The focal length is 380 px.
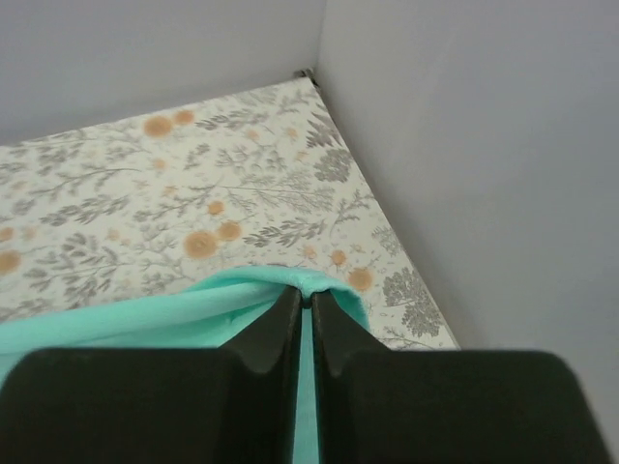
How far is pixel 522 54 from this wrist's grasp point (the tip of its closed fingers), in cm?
26.3

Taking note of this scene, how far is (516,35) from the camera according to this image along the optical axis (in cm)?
28.4

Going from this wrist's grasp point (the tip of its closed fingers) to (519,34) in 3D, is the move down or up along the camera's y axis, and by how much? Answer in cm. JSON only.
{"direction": "up", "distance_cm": 17.1}

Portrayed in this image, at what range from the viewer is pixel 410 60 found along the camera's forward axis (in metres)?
0.41

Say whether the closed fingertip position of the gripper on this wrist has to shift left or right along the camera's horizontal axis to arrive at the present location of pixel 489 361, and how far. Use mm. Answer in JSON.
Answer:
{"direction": "right", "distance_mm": 17}

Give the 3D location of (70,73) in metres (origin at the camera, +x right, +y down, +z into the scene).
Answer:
(-0.305, -0.206, 0.477)

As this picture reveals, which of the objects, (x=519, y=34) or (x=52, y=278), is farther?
(x=52, y=278)

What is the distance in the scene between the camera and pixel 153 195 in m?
0.50

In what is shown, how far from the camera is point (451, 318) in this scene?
0.47m

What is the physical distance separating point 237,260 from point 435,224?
0.24 m

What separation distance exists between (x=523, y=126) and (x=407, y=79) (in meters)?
0.16

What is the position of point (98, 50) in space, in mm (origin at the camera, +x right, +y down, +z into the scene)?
(-264, -231, 468)

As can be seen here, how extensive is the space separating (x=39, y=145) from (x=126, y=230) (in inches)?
7.40

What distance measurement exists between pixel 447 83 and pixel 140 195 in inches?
15.32

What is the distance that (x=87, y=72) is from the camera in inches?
19.13

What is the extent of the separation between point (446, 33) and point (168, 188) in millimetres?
372

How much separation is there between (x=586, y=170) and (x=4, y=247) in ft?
1.94

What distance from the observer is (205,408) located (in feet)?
0.10

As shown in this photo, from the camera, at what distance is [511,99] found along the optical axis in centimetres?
30.6

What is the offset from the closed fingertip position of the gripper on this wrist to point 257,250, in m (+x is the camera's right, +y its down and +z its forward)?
(-0.064, -0.001, 0.328)

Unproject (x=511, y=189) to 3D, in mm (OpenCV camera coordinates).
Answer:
(178, -41, 334)

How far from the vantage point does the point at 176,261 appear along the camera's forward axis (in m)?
0.46

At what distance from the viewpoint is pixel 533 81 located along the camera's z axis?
283mm

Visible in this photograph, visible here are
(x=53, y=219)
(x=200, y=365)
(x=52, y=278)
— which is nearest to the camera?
(x=200, y=365)

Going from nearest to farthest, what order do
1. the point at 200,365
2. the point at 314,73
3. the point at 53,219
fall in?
the point at 200,365 → the point at 53,219 → the point at 314,73

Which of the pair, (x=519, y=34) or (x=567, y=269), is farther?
(x=567, y=269)
